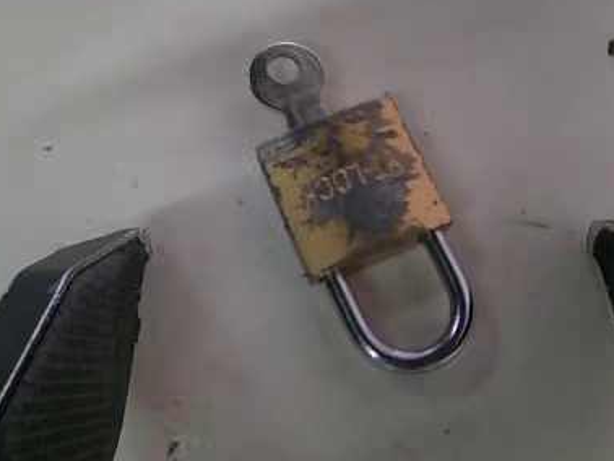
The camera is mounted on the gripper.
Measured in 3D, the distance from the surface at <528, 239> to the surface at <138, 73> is 7.5 cm.
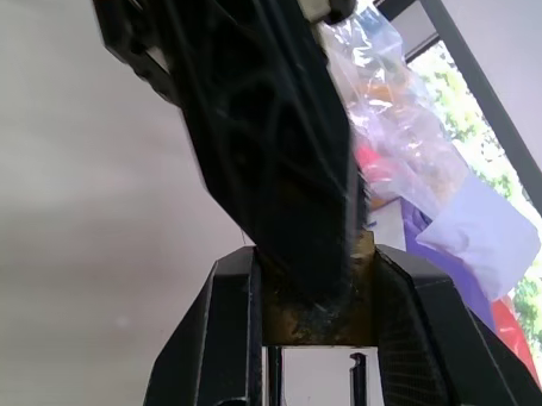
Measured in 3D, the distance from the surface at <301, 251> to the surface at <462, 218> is 30.4 cm.
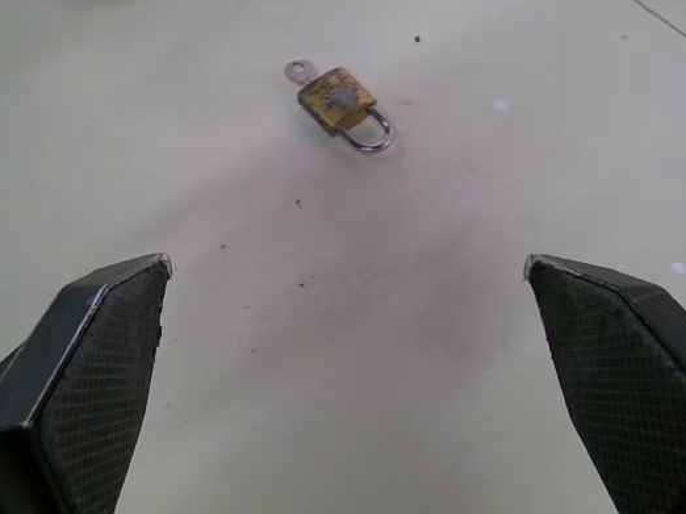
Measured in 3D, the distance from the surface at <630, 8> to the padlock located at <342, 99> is 15.7 cm.
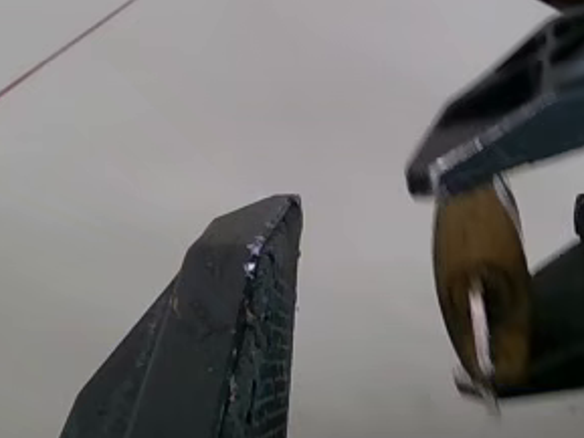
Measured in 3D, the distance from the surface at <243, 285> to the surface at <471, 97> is 4.1 cm.
